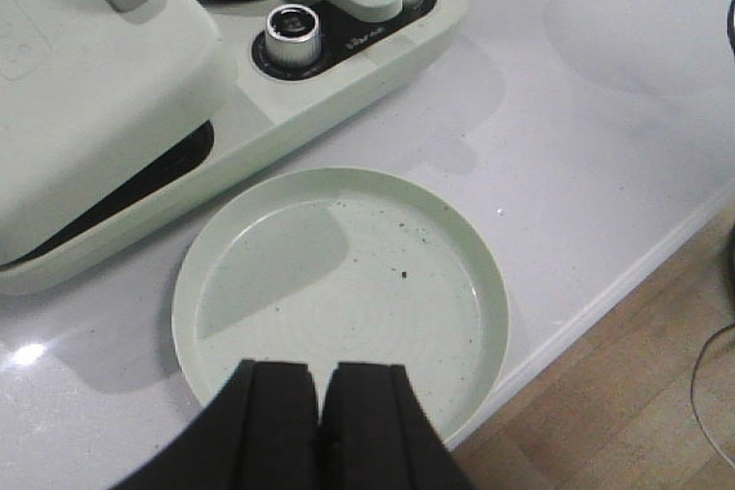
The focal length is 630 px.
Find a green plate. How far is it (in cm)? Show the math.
Position in the image: (329, 266)
Endpoints: (182, 270), (507, 321)
Apparent span = sqrt((507 - 182)**2 + (321 - 270)**2) = 329 px
Real span ~ 18.3 cm
Distance = focal length * real span / apparent span = 630 * 18.3 / 329 = 35.0 cm
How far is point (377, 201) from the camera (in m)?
0.398
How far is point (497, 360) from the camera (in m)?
0.338
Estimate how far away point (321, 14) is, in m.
0.400
